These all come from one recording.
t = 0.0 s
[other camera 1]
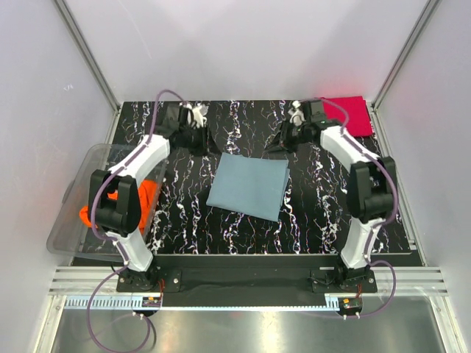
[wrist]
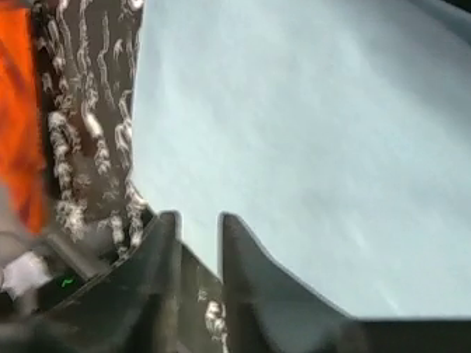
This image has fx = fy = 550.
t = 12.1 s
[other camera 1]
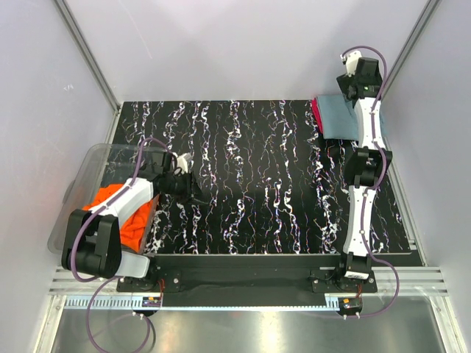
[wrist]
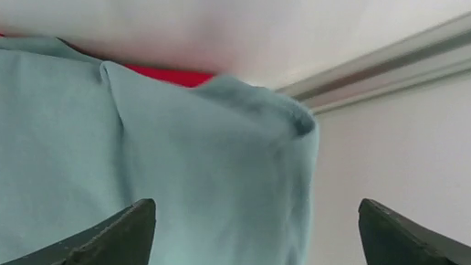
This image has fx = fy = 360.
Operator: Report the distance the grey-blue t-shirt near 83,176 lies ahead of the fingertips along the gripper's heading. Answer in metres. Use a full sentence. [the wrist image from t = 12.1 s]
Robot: The remaining forward travel before the fingers are even with the grey-blue t-shirt near 83,176 is 0.061 metres.
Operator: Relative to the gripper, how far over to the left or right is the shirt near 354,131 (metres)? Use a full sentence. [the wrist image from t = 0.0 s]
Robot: The off-center distance of the shirt near 354,131 from the gripper centerline is 0.065 metres to the right.
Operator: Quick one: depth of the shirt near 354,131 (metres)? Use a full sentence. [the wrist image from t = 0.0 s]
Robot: The photo places the shirt near 354,131 at a depth of 0.231 metres.
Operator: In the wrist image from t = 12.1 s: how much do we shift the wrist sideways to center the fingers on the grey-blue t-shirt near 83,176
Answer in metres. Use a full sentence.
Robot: I need to move sideways to line up with the grey-blue t-shirt near 83,176, and the move is 0.113 metres to the left.
